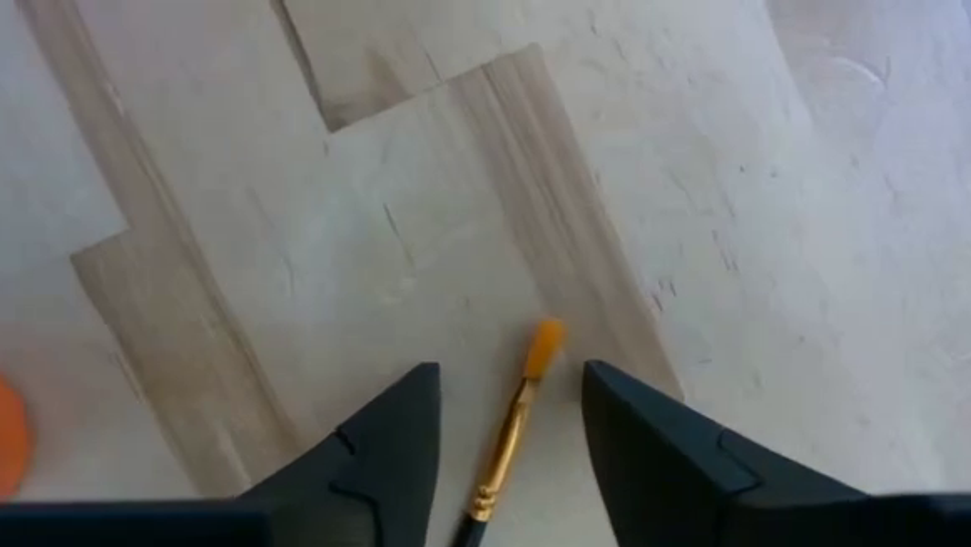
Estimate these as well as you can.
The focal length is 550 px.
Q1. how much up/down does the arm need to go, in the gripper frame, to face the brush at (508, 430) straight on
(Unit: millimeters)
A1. Down by 7 mm

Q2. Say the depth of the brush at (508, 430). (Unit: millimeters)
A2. 108 mm

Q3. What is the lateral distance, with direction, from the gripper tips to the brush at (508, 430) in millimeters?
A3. Left by 3 mm

